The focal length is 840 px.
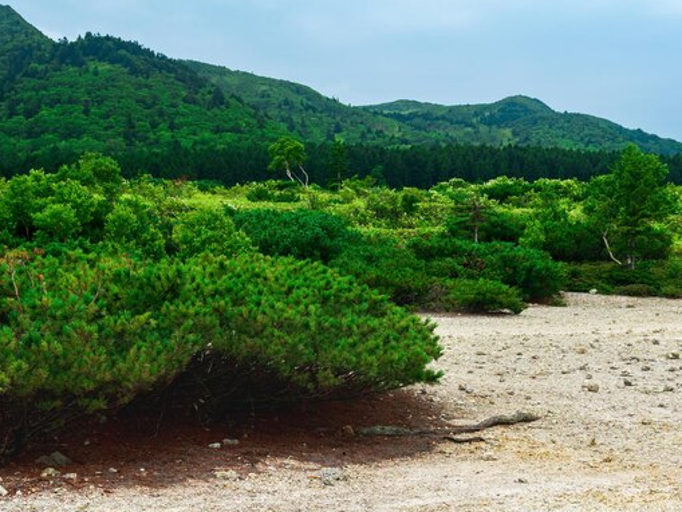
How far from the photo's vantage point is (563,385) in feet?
27.3

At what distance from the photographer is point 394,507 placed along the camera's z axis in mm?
4551

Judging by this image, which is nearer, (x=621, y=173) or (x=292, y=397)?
(x=292, y=397)

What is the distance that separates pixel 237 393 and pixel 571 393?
11.4ft

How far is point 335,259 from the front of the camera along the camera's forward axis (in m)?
16.9

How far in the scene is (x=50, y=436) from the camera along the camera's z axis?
5316 millimetres

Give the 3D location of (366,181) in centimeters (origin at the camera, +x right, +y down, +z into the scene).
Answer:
(168, -491, 5543)

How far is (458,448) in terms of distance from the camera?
604 centimetres

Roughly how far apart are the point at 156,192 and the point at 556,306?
1755cm

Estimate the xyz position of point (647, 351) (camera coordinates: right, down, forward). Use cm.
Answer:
(366, 114, 1003)

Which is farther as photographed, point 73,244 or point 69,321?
point 73,244

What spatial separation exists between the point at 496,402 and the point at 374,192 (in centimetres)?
3539

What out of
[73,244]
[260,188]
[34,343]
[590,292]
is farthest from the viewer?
[260,188]

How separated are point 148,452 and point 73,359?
0.96m

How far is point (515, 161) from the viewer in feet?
250

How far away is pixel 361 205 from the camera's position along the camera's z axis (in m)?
36.0

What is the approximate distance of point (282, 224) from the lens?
18339mm

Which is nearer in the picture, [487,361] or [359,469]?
[359,469]

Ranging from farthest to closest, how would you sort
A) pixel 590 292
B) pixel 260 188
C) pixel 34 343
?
pixel 260 188, pixel 590 292, pixel 34 343

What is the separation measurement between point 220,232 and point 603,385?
5.03 meters

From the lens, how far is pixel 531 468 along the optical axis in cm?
541

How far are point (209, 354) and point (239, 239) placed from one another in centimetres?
546

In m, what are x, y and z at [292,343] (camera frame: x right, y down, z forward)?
(-0.32, 0.58, 5.52)
